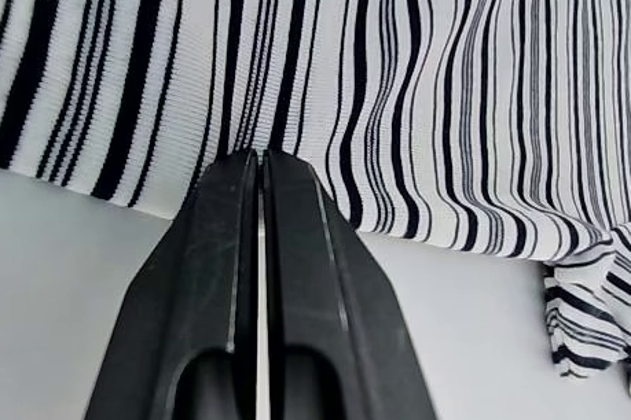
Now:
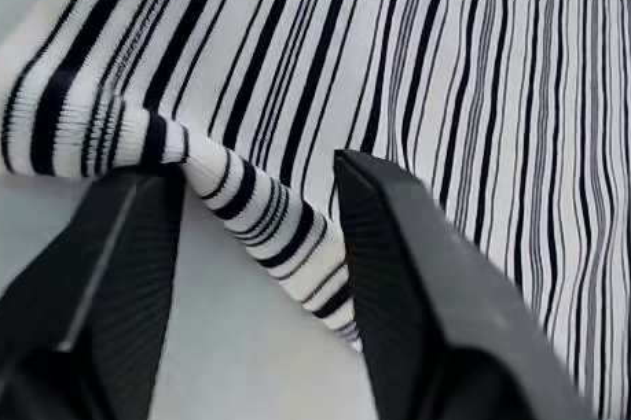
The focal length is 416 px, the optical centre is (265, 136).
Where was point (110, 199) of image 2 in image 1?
on the gripper
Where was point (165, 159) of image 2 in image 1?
moved
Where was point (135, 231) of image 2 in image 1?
on the gripper
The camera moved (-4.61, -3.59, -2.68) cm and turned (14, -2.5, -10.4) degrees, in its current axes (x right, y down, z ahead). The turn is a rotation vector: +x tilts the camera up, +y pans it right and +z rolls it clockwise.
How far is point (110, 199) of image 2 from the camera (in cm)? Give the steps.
In image 1: it moves with the camera, so can't triangulate
Estimated depth ≈ 6.7 cm
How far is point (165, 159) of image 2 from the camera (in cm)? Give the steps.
In image 1: it moved, so can't triangulate
Estimated depth ≈ 7.9 cm
